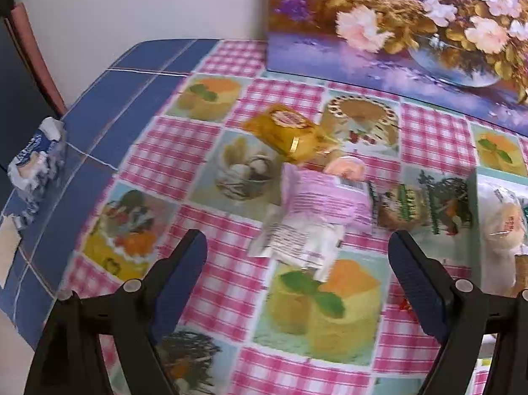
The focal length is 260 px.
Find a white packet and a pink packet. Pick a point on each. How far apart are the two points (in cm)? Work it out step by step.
White packet: at (302, 241), depth ≈ 24.3 cm
Pink packet: at (335, 200), depth ≈ 24.1 cm
Offset in the image plane ≈ 5.2 cm
Depth offset = 24.3 - 24.1 = 0.2 cm
Distance = √(offset in the image plane² + depth offset²) = √(5.2² + 0.2²) = 5.2 cm
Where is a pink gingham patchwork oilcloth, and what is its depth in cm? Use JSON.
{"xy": [161, 163], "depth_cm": 32.5}
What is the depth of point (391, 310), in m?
0.213
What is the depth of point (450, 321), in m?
0.057
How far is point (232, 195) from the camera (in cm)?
29.5
